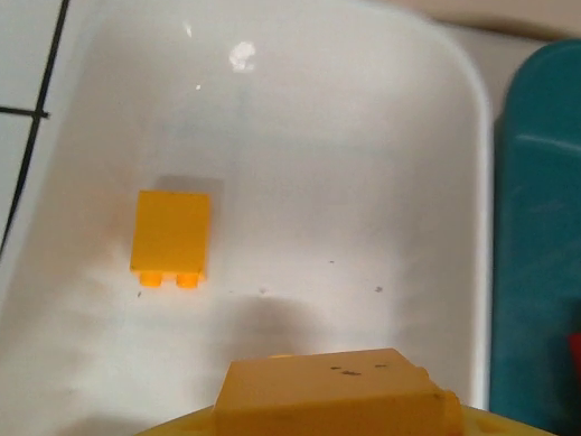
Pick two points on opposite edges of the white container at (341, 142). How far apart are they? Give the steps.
Actual size ≈ 16.5 cm
Edge pixels: (3, 263), (488, 263)
Size in the image = 488 − 3 = 485 px
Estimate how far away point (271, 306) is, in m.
0.212
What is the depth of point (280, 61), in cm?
21.5
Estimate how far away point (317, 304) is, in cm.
21.6
